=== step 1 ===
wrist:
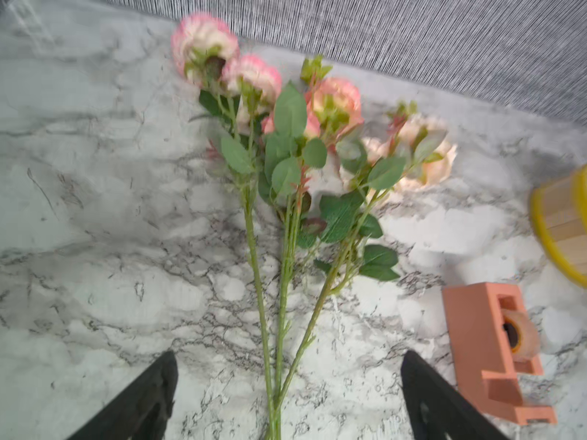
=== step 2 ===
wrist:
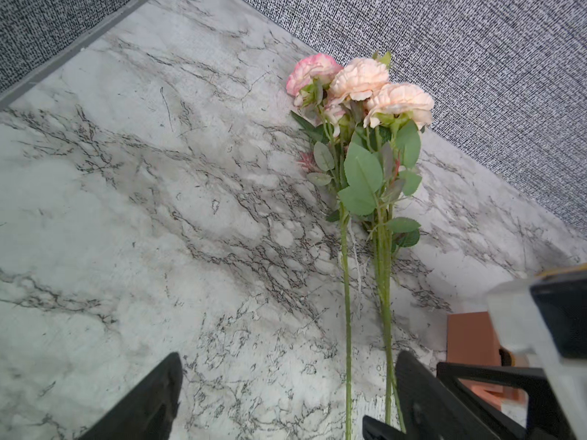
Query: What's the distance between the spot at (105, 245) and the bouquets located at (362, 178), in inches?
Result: about 9.6 inches
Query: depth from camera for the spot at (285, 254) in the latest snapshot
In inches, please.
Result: about 10.6 inches
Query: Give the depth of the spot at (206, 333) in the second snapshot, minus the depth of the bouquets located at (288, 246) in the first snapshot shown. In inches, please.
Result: -1.4 inches
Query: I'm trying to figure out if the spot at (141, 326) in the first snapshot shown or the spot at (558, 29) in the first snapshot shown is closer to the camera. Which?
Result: the spot at (141, 326) in the first snapshot shown
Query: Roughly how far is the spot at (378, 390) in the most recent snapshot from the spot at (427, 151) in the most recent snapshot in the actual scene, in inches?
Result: about 14.4 inches
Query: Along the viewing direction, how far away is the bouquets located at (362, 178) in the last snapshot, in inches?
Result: about 10.0 inches
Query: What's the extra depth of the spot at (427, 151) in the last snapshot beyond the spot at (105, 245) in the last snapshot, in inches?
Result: about 9.3 inches
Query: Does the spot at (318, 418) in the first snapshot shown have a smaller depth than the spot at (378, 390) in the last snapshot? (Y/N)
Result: Y
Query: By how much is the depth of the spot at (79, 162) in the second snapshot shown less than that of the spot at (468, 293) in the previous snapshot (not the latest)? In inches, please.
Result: 1.7 inches
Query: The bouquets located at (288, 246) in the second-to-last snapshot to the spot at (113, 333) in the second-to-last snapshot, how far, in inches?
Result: about 6.5 inches
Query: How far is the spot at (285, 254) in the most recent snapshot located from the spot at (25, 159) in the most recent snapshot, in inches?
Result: about 9.8 inches
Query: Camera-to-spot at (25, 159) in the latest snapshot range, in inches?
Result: about 8.1 inches
